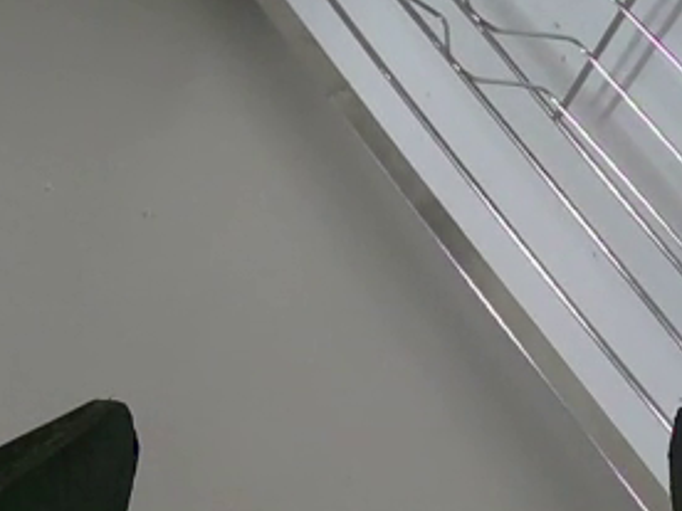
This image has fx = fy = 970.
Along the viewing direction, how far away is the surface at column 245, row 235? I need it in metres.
About 0.608 metres from the camera.
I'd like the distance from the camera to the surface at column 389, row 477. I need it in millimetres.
About 547 millimetres.
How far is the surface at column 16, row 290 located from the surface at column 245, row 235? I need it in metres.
I'd say 0.138 metres.
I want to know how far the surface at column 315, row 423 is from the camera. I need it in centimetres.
55.2 centimetres from the camera.
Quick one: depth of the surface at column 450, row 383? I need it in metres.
0.594 metres.
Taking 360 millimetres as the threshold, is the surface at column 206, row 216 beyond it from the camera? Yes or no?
Yes
